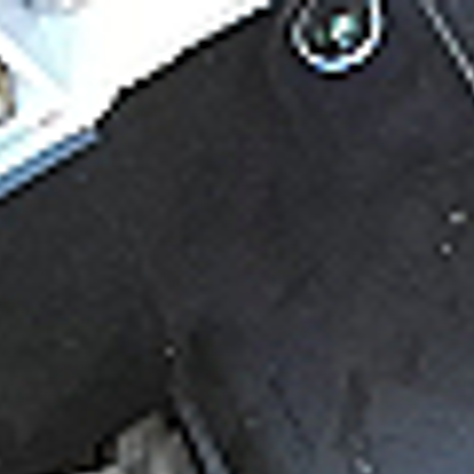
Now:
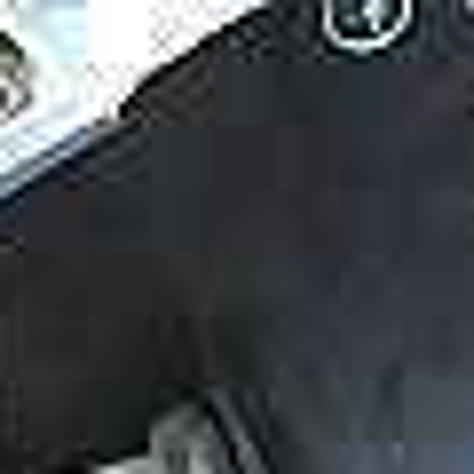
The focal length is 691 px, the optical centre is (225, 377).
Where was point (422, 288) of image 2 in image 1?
[389, 303]
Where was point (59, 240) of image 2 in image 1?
[36, 251]
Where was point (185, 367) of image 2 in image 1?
[157, 378]
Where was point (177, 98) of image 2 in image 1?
[153, 114]
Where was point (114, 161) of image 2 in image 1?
[93, 173]
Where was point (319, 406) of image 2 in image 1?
[287, 419]
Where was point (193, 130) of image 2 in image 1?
[168, 144]
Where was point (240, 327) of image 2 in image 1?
[211, 340]
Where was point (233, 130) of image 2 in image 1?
[206, 145]
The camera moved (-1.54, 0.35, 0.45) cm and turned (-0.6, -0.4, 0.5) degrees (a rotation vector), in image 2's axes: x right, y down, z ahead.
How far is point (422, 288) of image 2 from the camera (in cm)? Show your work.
Match in image 1: (389, 303)
Lens distortion: small
Corrected for the turn = (389, 303) rotated by (0.6, 0.4, -0.5) degrees = (394, 294)
Disparity in x = 394 - 422 = -28 px
Pixels from centre = 394 - 225 = 169 px
Depth = (focal length * move right - pixels from centre * move ahead) / disparity = (691 * (-1.54) - 169 * 0.45) / (-28) = (-1064.14 - 76.05) / (-28) = -1140.19 / (-28) = 40.7 cm
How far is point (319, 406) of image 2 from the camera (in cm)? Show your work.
Match in image 1: (287, 419)
Lens distortion: small
Corrected for the turn = (287, 419) rotated by (0.6, 0.4, -0.5) degrees = (292, 411)
Disparity in x = 292 - 319 = -27 px
Pixels from centre = 292 - 225 = 67 px
Depth = (focal length * move right - pixels from centre * move ahead) / disparity = (691 * (-1.54) - 67 * 0.45) / (-27) = (-1064.14 - 30.15) / (-27) = -1094.29 / (-27) = 40.5 cm
